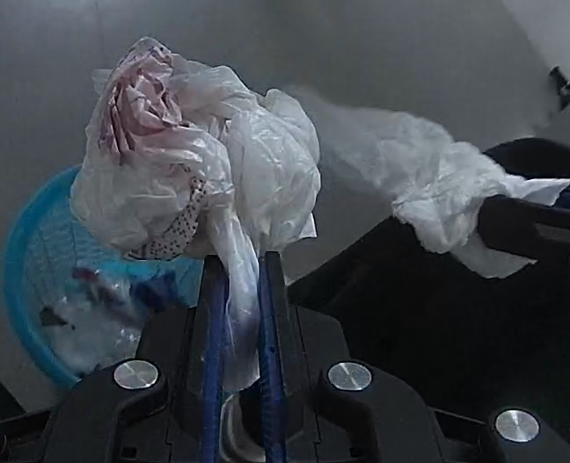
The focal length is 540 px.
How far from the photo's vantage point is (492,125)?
1.18 metres

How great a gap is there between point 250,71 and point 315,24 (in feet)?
0.77

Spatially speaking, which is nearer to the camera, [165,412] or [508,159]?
[165,412]

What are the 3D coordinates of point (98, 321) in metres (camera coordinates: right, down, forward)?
(-0.215, 0.110, 0.603)

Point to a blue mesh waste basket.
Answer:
[48,265]

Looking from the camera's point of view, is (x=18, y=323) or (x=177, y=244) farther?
(x=18, y=323)

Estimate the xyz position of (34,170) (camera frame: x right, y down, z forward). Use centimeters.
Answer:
(-37.8, -8.5, 75.4)

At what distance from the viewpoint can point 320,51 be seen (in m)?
1.08

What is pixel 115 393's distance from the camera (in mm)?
82

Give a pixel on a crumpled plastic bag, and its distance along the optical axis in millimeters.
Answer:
(189, 169), 112 millimeters

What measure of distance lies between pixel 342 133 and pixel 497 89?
1.22 metres

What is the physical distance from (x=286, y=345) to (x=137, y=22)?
39.00 inches

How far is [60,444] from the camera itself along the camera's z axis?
7.0 cm

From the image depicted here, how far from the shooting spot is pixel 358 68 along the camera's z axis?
3.599ft

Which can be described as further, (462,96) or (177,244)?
(462,96)

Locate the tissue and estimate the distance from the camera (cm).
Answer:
(418,169), 19.0 cm

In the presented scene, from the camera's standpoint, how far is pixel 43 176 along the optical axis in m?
0.76

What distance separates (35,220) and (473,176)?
1.411 feet

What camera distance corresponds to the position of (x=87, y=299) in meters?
0.62

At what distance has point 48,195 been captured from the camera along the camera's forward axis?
496mm
